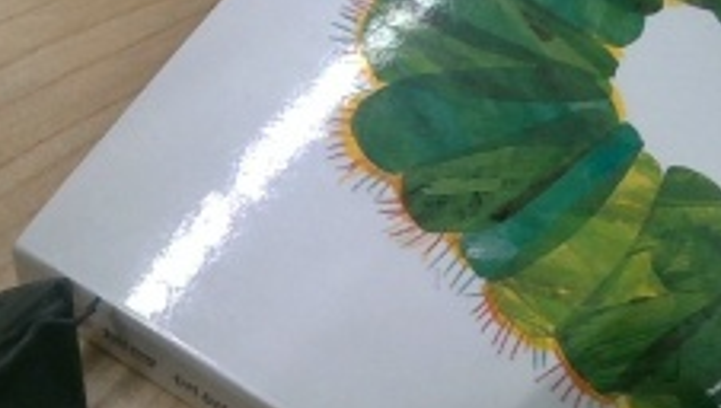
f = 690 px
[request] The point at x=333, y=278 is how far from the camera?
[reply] 3.5 inches
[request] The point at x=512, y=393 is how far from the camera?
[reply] 3.4 inches
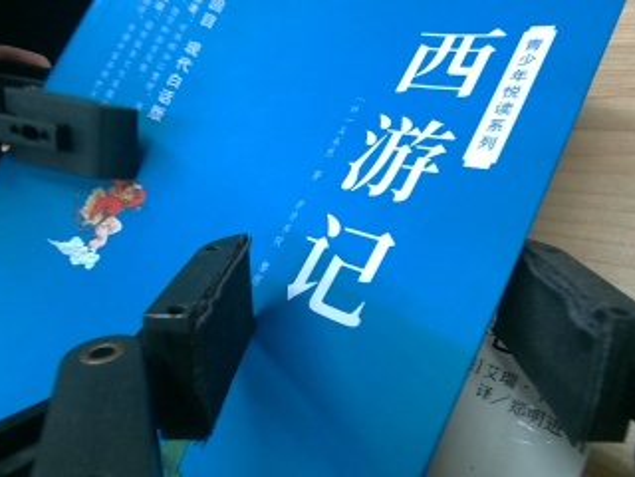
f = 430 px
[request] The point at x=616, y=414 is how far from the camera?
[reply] 2.5 inches
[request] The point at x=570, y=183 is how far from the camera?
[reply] 5.2 inches
